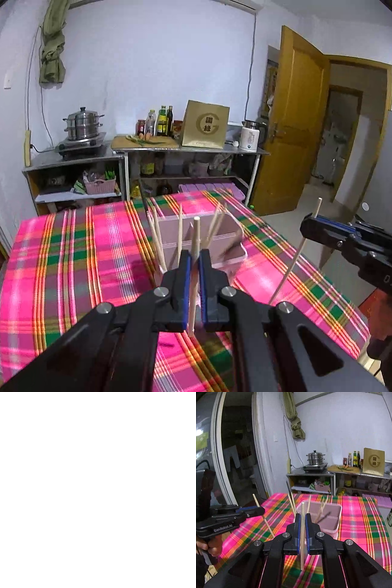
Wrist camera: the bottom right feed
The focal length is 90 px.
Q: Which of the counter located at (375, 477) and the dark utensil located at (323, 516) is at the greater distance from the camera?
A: Looking at the counter located at (375, 477) and the dark utensil located at (323, 516), the one further back is the counter.
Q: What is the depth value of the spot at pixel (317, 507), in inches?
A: Seen from the camera, the spot at pixel (317, 507) lies at a depth of 12.9 in.
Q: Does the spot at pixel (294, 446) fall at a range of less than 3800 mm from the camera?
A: Yes
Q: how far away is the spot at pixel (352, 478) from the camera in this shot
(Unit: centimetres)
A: The spot at pixel (352, 478) sits 124.5 cm from the camera.
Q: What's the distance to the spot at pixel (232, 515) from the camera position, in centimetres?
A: Seen from the camera, the spot at pixel (232, 515) lies at a depth of 12.4 cm.
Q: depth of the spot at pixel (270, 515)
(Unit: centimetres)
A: The depth of the spot at pixel (270, 515) is 52.5 cm.
